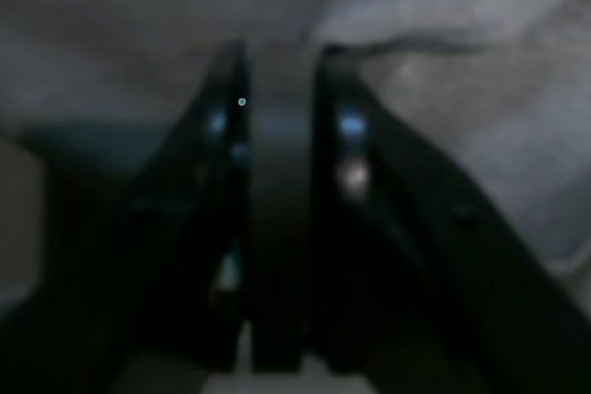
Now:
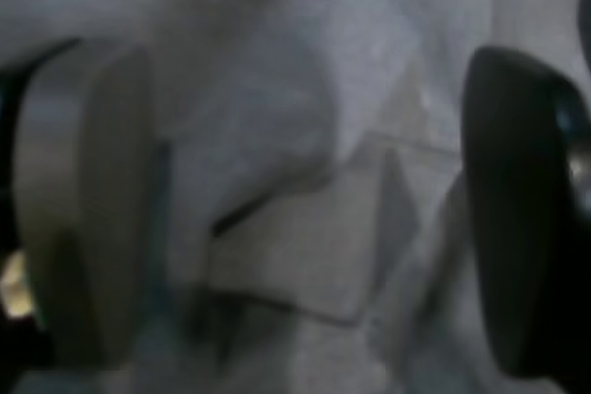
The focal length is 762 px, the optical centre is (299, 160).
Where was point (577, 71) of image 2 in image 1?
out of view
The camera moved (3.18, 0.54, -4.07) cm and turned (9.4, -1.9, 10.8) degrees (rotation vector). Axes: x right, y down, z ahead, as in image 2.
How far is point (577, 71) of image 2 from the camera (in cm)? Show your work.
Same point in image 1: out of view, so can't triangulate
Depth by eye ≈ 20.3 cm
